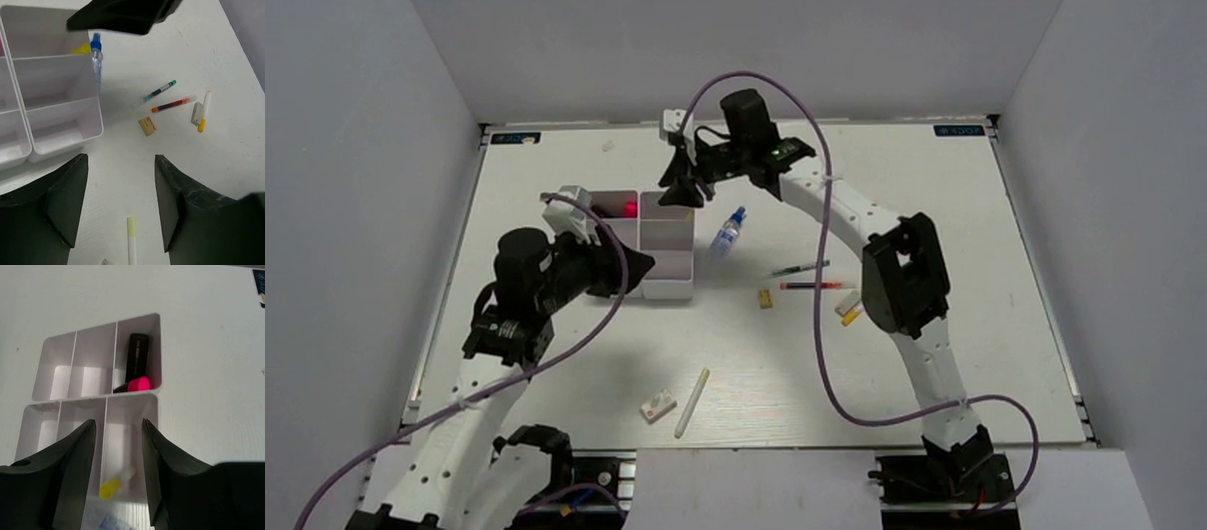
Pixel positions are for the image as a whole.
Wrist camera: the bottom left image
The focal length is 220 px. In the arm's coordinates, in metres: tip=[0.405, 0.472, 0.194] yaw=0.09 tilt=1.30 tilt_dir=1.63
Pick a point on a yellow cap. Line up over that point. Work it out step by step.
Yellow cap: pixel (116, 484)
Spot straight below the gripper: (110, 459)
Offset right in the image ≈ 0.004 m
Offset up in the image ≈ -0.036 m
Image right, in the arm's axes = (cos(yaw), sin(yaw)) = (cos(0.09), sin(0.09)) = (0.996, 0.090)
Image up, in the arm's axes = (-sin(yaw), cos(yaw)) = (-0.090, 0.996)
Move = offset right * image right + offset up * image up = 0.004 * (0.996, 0.090) + (-0.036) * (-0.090, 0.996) = (0.007, -0.035) m
Goal = tip + move = (0.405, 0.472) + (0.007, -0.035) = (0.412, 0.437) m
Distance to move = sqrt(0.007^2 + (-0.035)^2) = 0.036 m
Lined up already (within 0.02 m)? 0.036 >= 0.02, so no
